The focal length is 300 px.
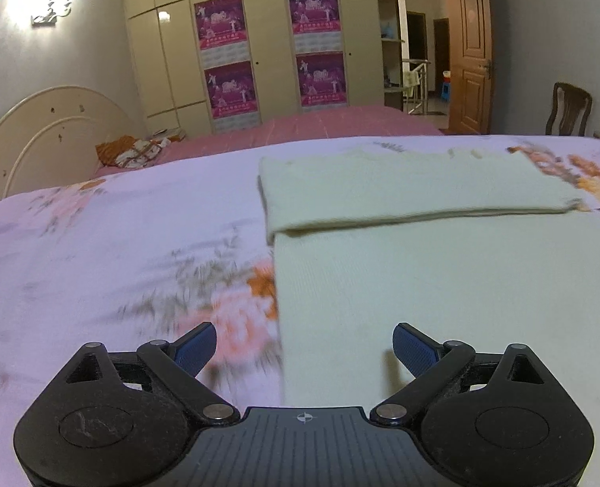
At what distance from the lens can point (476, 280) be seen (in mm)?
186

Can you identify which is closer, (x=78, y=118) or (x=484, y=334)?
(x=484, y=334)

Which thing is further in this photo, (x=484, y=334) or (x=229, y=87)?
(x=229, y=87)

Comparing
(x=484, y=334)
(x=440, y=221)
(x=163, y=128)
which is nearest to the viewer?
(x=484, y=334)

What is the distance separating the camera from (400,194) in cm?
28.5

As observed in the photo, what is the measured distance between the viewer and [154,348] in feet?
0.289

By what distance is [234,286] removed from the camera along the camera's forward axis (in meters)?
0.213

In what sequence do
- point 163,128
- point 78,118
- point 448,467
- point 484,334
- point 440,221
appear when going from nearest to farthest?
point 448,467
point 484,334
point 440,221
point 78,118
point 163,128

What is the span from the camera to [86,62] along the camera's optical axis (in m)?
1.250

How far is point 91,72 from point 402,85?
2.785 m

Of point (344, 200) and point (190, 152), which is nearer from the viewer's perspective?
point (344, 200)

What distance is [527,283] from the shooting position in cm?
17.3

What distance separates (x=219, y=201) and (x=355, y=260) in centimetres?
17.4

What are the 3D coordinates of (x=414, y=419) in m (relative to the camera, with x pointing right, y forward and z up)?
(0.028, 0.059, -0.043)

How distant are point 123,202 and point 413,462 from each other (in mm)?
419

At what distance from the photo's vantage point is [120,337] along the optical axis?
17.9 cm

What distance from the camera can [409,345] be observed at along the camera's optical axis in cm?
11.3

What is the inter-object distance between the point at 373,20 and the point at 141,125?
210.8cm

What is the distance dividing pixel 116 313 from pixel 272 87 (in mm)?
2401

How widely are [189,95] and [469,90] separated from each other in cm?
274.0

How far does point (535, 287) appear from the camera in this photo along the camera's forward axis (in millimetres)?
168

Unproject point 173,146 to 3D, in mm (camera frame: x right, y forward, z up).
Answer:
(-882, 1856, 682)

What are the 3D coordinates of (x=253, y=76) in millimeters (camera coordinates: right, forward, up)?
(-384, 2118, 1362)
